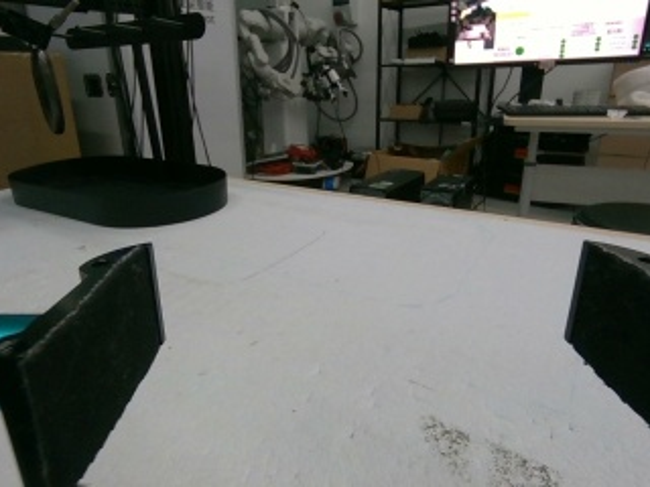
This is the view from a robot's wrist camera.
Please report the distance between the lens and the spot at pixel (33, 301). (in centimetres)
27.7

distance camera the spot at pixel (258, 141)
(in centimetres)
268.3

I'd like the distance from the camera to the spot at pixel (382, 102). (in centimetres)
315.3

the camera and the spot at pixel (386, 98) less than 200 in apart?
Yes

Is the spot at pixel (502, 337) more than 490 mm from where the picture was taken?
No

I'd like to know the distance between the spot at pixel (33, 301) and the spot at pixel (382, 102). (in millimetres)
3118

